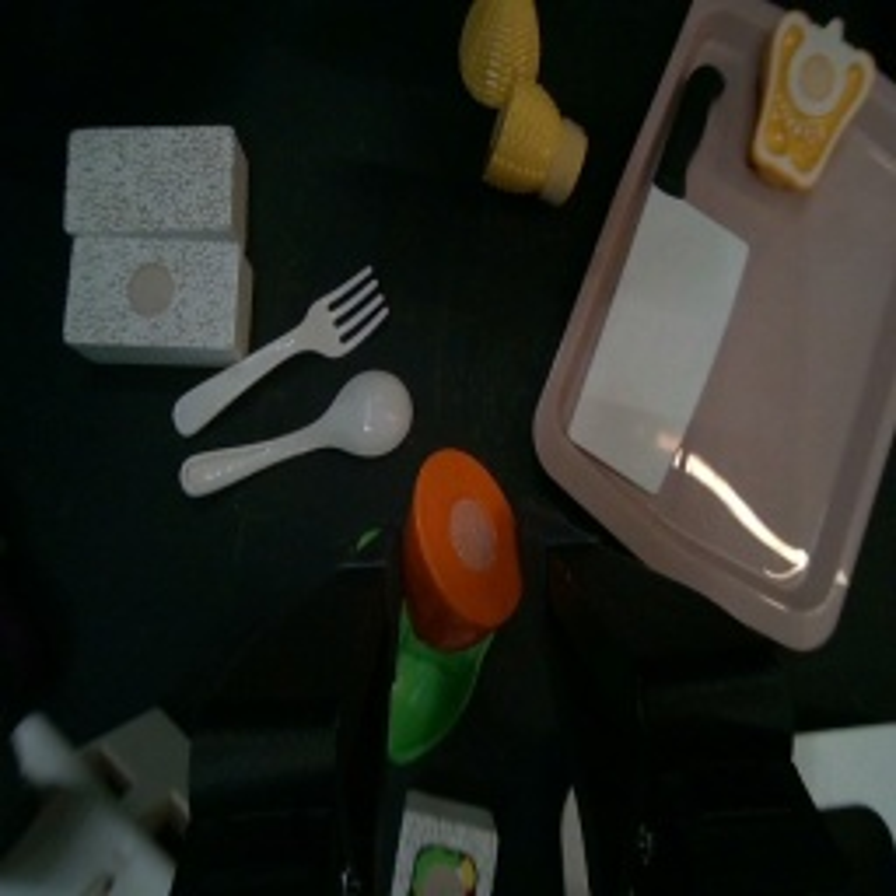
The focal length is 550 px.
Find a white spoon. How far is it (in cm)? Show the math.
Location: (372, 414)
Opposite edges: (212, 492), (407, 396)
Span in the image = sqrt((407 - 212)^2 + (492 - 396)^2) = 217 px
Physical span ≈ 8.2 cm
Depth = focal length * physical span / span in the image = 550 * 8.2 / 217 = 20.8 cm
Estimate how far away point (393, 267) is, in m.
0.229
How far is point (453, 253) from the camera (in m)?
0.231
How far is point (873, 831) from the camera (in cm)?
21.0
